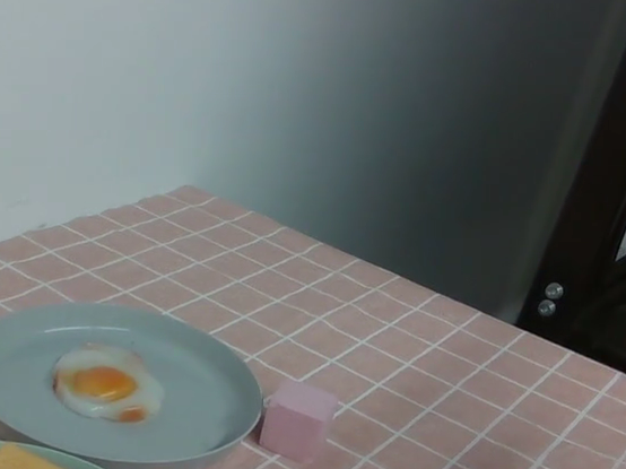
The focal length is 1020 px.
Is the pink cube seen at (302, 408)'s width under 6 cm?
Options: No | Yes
Yes

